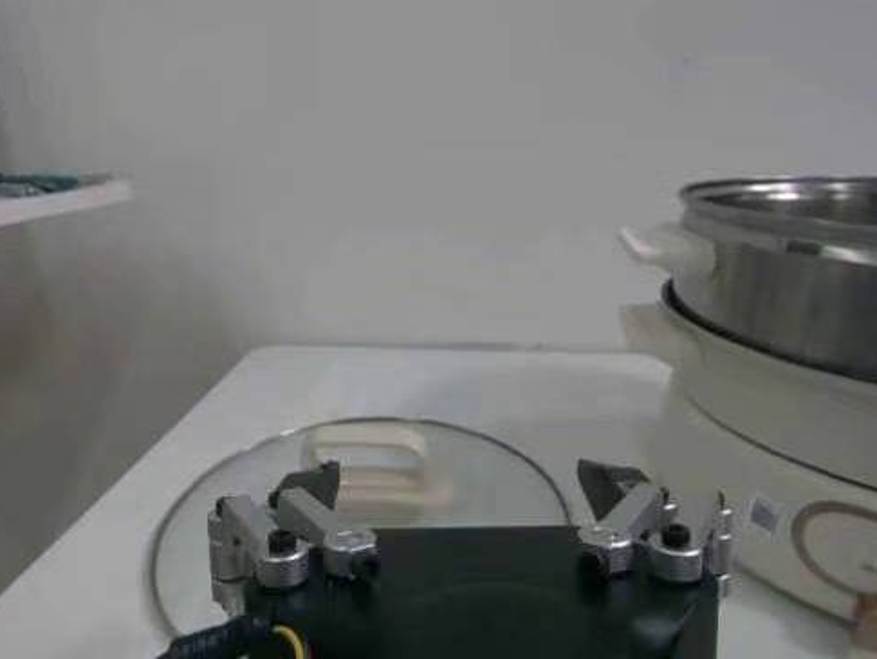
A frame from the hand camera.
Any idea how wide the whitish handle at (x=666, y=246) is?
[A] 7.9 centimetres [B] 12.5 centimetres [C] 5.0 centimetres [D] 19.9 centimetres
[C]
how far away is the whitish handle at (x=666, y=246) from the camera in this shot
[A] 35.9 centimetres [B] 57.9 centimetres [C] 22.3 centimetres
[A]
